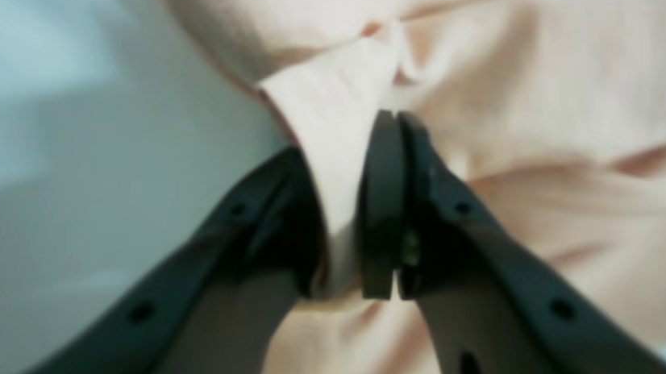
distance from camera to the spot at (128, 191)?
I'd estimate 5.2in.
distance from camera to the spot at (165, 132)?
I'd estimate 5.1in.
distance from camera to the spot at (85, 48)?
I'd estimate 4.8in.
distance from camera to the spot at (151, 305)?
I'd estimate 2.6in.
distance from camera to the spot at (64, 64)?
I'd estimate 4.8in.
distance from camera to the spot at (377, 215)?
I'd estimate 3.5in.
